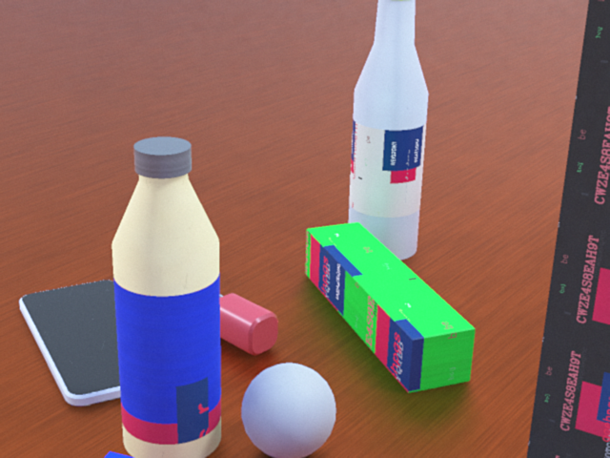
**Question:** Quick one: depth of point 415,154 (mm)?
**Answer:** 799

**Question:** Which one is farther, camera-wise: the bottle seen at 168,310 or point 95,319?
**Answer:** point 95,319

**Question:** From where this photo was taken, how far away is the phone seen at 77,339 (mm)?
**Answer:** 681

**Question:** quick q: the ball seen at 288,410 under 240 mm from the cam?
**Answer:** No.

**Question:** Camera distance of point 601,399 (mm)?
**Answer:** 396

**Question:** Tell me how far into the scene the plug seen at 247,324 sits, measured from the camera. Use mm.
**Answer:** 671

